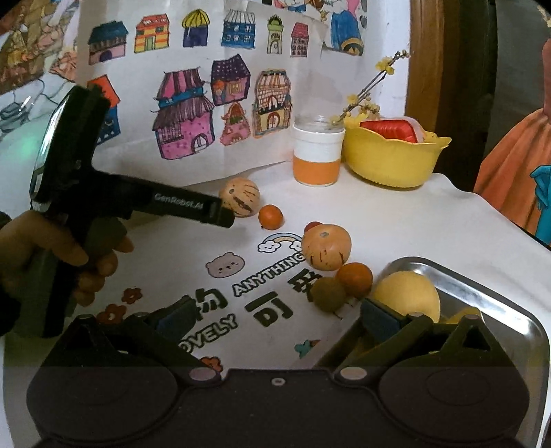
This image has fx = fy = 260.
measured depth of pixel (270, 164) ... 40.5 cm
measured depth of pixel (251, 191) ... 30.5 cm
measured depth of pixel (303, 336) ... 18.6 cm
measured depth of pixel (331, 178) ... 39.7 cm
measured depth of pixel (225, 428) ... 3.8 cm
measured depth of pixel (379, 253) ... 27.2 cm
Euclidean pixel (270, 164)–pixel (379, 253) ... 22.7 cm
